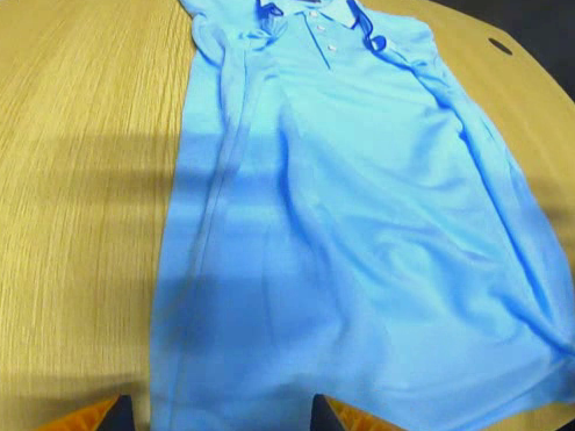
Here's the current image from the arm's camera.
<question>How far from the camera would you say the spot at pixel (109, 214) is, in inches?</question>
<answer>8.1 in.</answer>
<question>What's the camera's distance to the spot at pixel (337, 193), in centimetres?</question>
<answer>24.2 cm.</answer>
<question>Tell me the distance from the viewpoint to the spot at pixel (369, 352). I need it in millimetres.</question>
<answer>191 mm.</answer>
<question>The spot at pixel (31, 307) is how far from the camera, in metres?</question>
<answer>0.163 m.</answer>
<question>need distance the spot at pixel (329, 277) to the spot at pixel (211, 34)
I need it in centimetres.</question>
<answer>27.0 cm.</answer>
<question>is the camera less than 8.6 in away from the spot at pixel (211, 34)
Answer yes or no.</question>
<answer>No.</answer>
